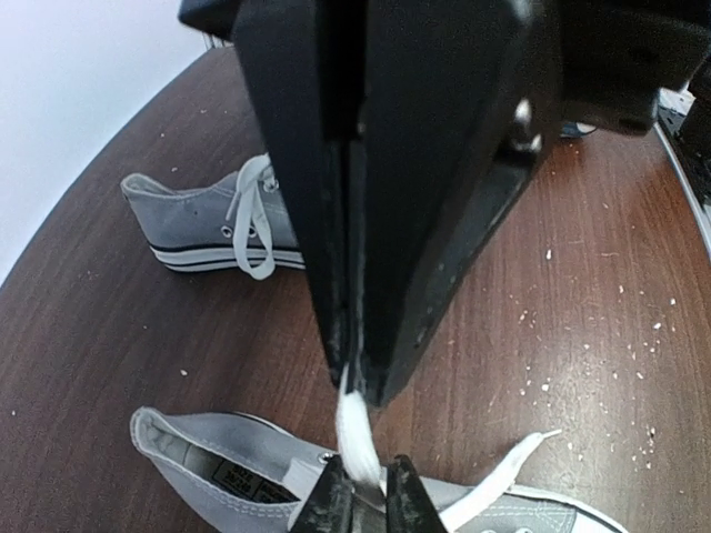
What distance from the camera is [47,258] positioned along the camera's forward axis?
11.40 inches

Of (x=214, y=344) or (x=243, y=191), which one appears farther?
(x=214, y=344)

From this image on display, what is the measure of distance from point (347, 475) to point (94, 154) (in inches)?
19.94

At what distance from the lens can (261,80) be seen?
0.053 m

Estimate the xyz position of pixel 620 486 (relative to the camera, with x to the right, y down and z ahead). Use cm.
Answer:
(15.3, 12.5, 16.4)

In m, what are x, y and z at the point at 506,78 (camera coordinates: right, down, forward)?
(0.016, -0.022, 0.036)

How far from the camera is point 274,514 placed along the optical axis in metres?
0.126

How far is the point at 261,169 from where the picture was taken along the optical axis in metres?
0.212

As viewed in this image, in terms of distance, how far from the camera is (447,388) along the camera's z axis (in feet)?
0.690

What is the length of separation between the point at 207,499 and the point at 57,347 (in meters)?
0.215

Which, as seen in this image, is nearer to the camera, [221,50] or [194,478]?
[194,478]

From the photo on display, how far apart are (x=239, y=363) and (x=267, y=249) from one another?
0.075m

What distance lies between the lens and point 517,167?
2.97 inches

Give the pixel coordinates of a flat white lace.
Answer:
[353, 426]

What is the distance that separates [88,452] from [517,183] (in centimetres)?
28.7

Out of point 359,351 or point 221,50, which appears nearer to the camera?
point 359,351

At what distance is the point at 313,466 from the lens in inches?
5.46

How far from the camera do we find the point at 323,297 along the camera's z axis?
0.228 ft
